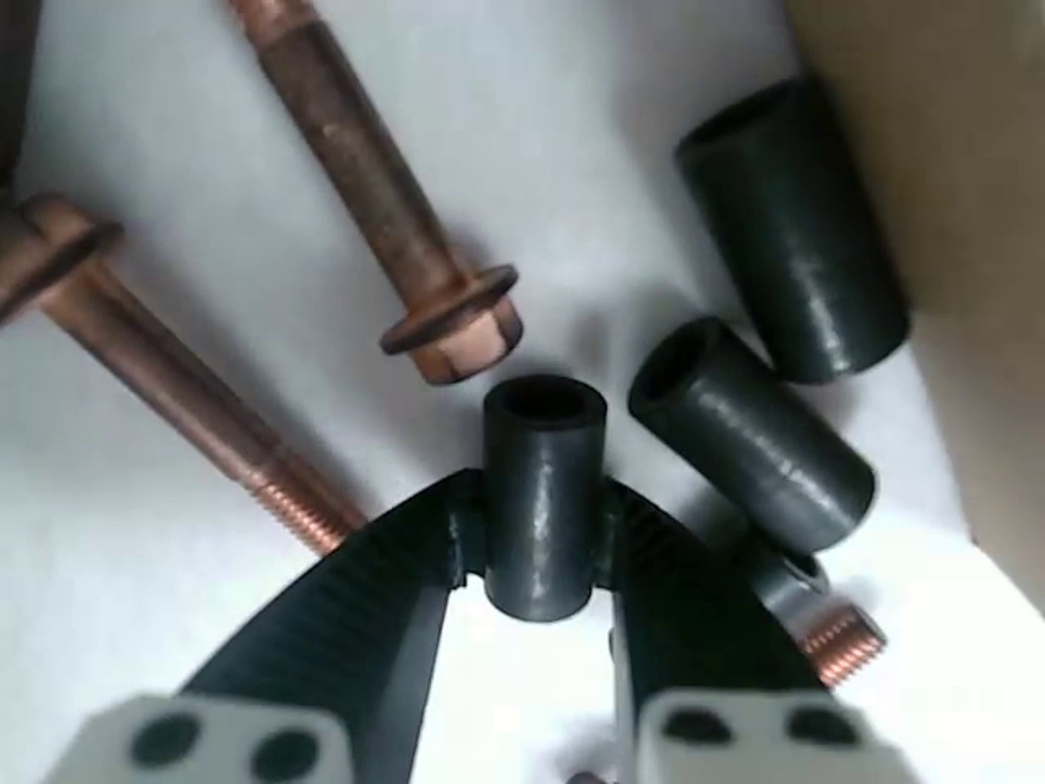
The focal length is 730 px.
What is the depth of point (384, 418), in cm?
11.6
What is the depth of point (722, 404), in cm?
9.6
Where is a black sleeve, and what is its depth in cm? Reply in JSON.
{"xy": [546, 458], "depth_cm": 10.1}
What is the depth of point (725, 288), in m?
0.105
